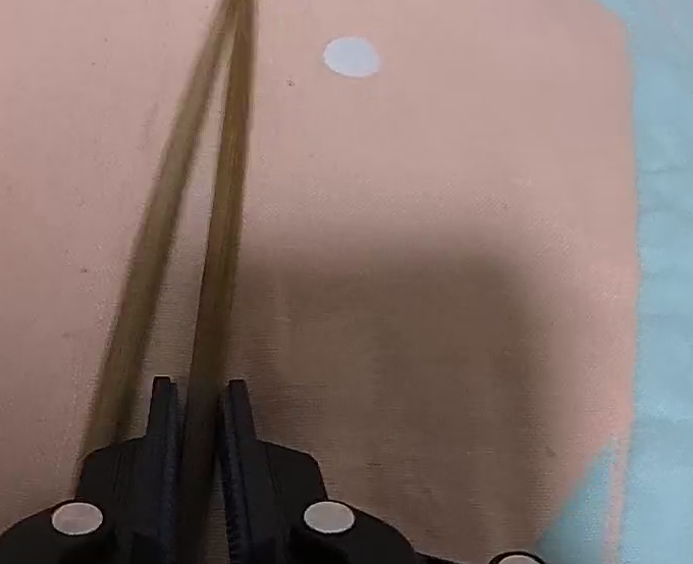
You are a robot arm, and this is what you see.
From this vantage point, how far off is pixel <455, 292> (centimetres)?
15.4 cm

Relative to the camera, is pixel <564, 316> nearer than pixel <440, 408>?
no

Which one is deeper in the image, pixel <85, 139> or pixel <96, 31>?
pixel <96, 31>

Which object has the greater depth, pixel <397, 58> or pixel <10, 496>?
pixel <397, 58>

